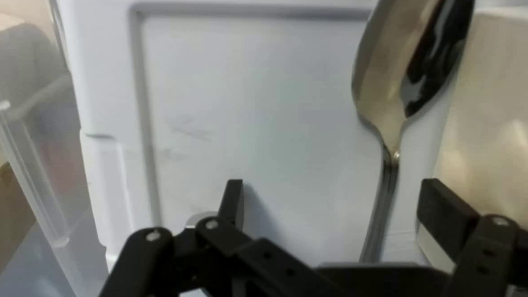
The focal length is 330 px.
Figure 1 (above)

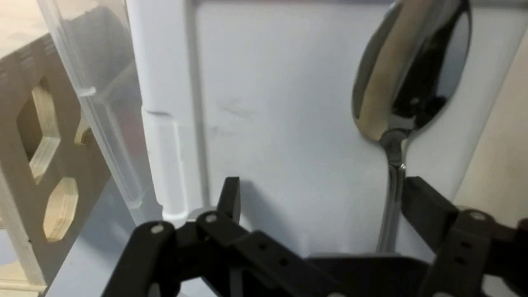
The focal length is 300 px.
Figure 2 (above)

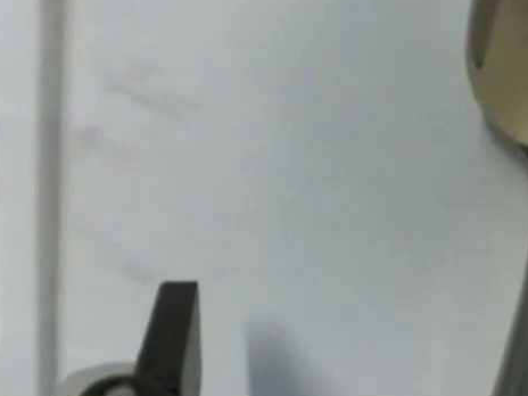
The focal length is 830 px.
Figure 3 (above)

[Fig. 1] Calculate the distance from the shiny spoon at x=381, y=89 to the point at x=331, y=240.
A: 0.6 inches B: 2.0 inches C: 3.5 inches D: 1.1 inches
C: 3.5 inches

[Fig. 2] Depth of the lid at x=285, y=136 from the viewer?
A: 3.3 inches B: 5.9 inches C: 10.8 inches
B: 5.9 inches

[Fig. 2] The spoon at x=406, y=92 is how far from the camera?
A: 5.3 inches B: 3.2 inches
A: 5.3 inches

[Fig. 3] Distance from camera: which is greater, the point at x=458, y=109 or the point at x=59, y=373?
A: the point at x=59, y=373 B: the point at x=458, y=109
A: the point at x=59, y=373

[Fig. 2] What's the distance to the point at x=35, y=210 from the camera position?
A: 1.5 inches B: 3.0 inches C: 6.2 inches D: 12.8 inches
C: 6.2 inches

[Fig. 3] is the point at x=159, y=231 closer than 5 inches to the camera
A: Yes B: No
B: No

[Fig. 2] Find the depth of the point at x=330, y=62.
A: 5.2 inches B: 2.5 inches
A: 5.2 inches

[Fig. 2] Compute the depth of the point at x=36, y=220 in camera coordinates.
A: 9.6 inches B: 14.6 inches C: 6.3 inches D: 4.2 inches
C: 6.3 inches

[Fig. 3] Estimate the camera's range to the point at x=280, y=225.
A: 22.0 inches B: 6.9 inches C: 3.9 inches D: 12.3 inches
B: 6.9 inches

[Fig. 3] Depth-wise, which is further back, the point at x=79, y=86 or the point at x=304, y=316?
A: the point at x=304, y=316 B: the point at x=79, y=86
A: the point at x=304, y=316

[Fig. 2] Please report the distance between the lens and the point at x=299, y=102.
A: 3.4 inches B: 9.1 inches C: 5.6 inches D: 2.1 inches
C: 5.6 inches

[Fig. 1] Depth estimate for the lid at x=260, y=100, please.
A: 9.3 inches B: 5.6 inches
B: 5.6 inches

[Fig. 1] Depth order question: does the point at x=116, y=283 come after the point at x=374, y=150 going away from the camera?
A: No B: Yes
A: No

